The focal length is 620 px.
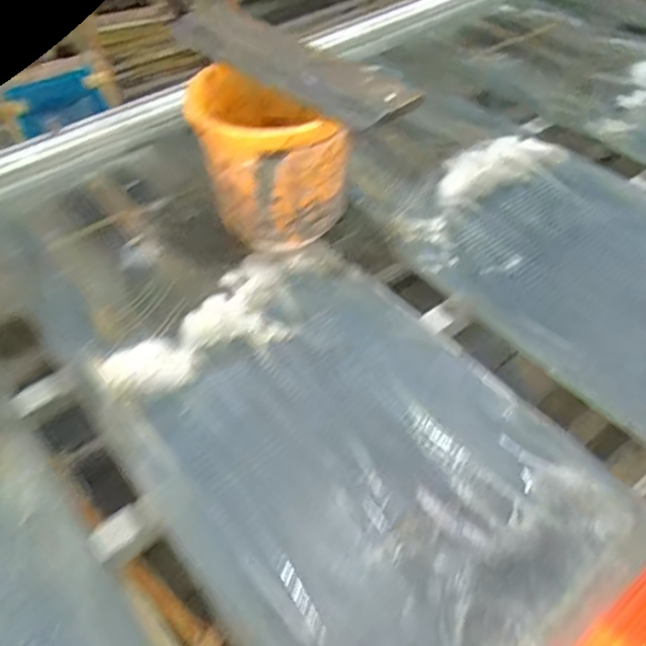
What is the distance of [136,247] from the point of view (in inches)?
40.00

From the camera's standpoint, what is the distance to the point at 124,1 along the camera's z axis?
7.966 ft

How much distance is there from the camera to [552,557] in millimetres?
657

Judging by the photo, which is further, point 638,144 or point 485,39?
point 485,39

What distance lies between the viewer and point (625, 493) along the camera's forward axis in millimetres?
685

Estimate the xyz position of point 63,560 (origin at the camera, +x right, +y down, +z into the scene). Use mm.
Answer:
(-280, 257, 672)

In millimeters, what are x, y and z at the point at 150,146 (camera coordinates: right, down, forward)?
(-329, -336, 1185)

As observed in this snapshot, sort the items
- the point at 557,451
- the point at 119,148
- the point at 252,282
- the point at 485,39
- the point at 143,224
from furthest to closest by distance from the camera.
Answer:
the point at 485,39 > the point at 119,148 > the point at 143,224 > the point at 252,282 > the point at 557,451

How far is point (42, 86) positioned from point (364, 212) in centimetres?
159.4

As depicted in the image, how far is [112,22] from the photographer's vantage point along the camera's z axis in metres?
2.098

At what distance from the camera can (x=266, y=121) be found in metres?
1.049

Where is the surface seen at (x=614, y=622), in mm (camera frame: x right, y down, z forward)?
(436, 448, 929)

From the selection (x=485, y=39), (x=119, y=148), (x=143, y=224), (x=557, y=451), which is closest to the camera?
(x=557, y=451)

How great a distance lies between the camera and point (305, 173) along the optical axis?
35.86 inches

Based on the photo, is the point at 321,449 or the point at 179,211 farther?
the point at 179,211

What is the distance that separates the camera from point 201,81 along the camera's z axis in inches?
37.23

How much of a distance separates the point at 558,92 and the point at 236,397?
93.2 cm

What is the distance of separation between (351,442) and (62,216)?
677 millimetres

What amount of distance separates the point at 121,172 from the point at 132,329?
39.9cm

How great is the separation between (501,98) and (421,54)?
45.1 centimetres

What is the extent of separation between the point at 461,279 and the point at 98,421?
0.541 meters

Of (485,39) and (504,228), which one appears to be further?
(485,39)

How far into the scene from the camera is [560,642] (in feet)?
1.987
